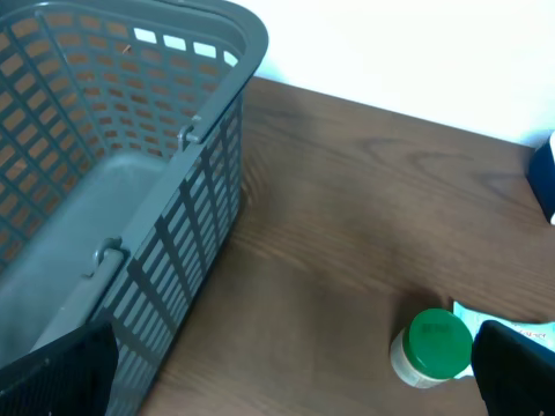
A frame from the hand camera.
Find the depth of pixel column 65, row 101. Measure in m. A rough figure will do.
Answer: 0.47
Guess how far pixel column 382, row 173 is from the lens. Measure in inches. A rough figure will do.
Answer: 23
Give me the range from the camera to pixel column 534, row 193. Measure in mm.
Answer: 566
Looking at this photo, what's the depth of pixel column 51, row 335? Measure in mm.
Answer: 182
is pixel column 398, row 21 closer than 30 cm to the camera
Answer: nope
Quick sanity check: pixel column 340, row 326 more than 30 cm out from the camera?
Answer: yep
